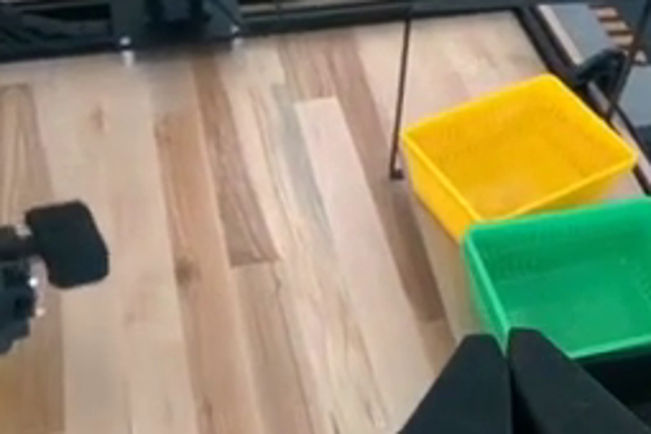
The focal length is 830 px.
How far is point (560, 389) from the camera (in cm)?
8.6
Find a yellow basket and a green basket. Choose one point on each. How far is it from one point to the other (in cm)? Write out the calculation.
Yellow basket: at (514, 157), depth ≈ 71.5 cm
Green basket: at (583, 274), depth ≈ 63.0 cm
Gap across the image ≈ 10.5 cm
Depth gap = 71.5 - 63.0 = 8.5 cm
Total distance = √(gap across the image² + depth gap²) = √(10.5² + 8.5²) = 13.5 cm
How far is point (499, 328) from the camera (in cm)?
53.3
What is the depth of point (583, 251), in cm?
61.8
